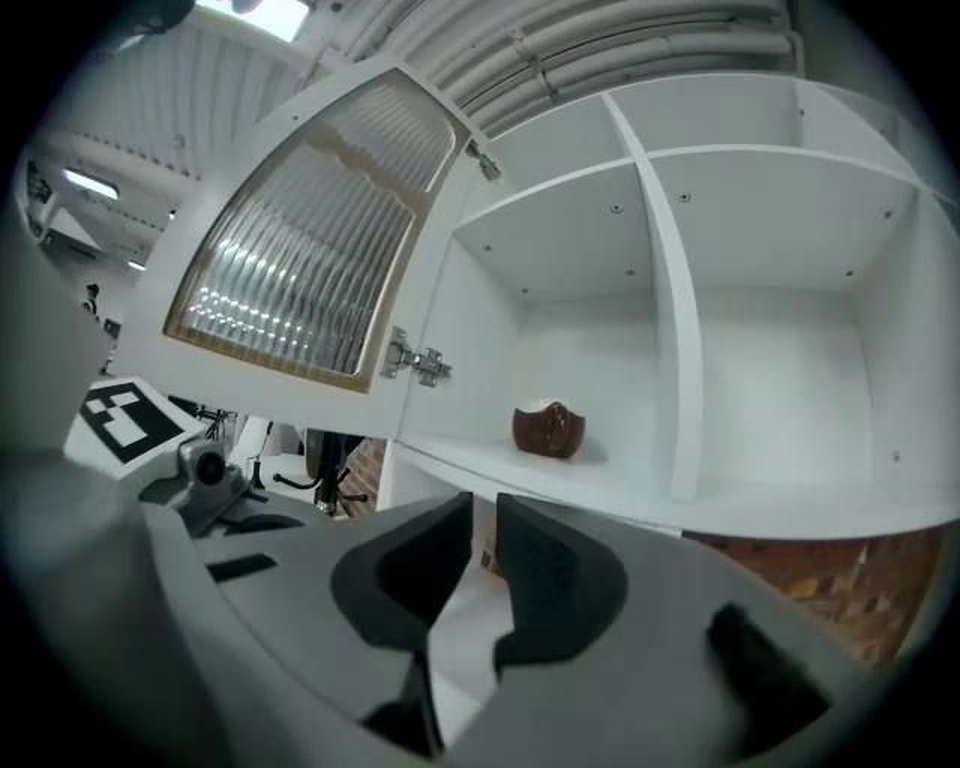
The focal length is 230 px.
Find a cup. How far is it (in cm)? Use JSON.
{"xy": [548, 431], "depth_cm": 26.0}
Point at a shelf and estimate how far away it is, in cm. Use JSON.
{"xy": [630, 503], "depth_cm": 10.9}
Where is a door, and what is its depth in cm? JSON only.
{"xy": [317, 257], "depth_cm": 18.7}
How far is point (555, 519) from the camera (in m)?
0.073
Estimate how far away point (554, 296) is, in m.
0.432
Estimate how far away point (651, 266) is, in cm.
26.7
